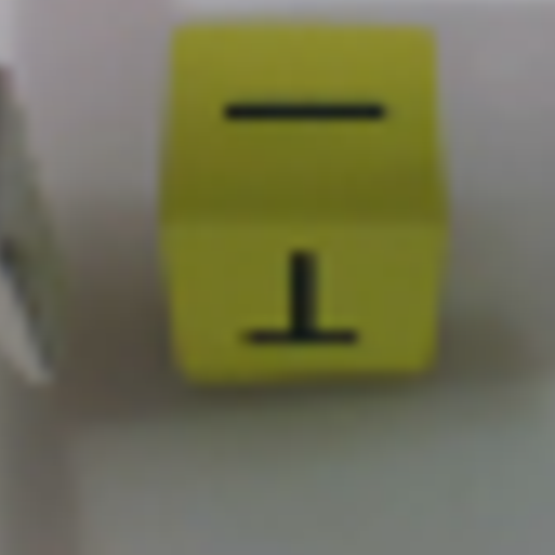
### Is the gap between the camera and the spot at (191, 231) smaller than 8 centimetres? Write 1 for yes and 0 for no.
0

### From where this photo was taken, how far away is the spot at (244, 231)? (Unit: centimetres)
15.3 centimetres

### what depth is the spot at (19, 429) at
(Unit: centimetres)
17.4 centimetres

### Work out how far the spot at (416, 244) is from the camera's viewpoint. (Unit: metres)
0.155 metres

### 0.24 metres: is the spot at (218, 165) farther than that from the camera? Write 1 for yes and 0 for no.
0

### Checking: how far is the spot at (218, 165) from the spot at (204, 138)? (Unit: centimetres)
0.4 centimetres

